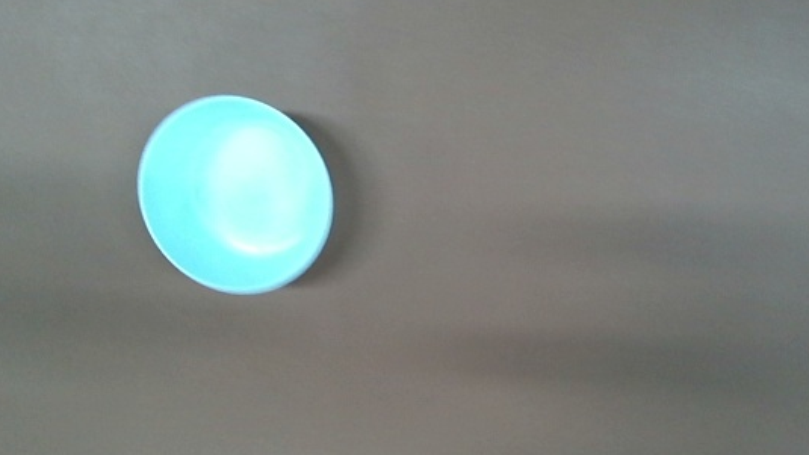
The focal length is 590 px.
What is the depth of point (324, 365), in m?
0.425
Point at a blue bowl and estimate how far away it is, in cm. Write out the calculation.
Pixel: (232, 179)
Endpoints: (162, 122), (307, 267)
Apparent size = √((307 - 162)² + (267 - 122)²) = 205 px
Real size ≈ 12.4 cm
Depth = focal length · real size / apparent size = 590 · 12.4 / 205 = 35.7 cm
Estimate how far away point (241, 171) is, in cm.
38.6
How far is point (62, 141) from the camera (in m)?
0.395
